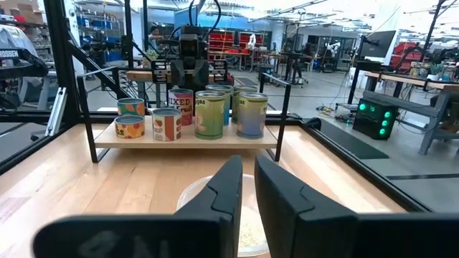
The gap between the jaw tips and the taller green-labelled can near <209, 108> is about 0.404 m.
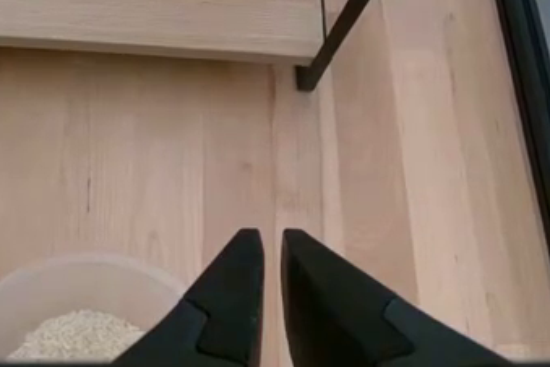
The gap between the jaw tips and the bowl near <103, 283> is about 0.206 m.
